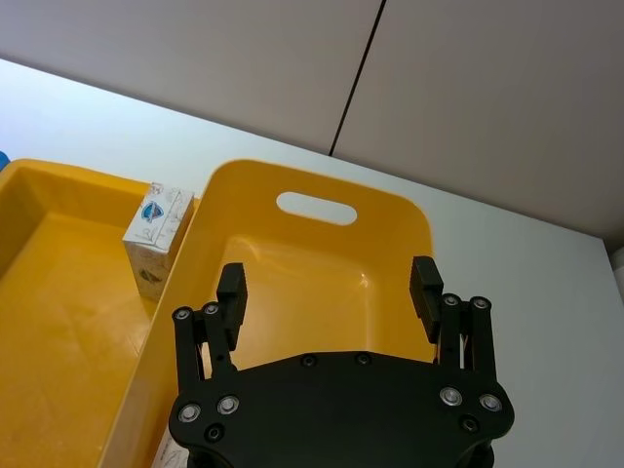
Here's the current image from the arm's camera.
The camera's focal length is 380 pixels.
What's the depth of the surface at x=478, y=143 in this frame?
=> ~45.3 cm
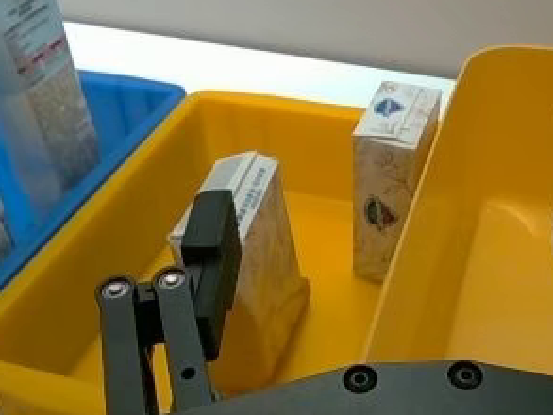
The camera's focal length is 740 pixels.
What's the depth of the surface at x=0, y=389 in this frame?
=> ~32.1 cm
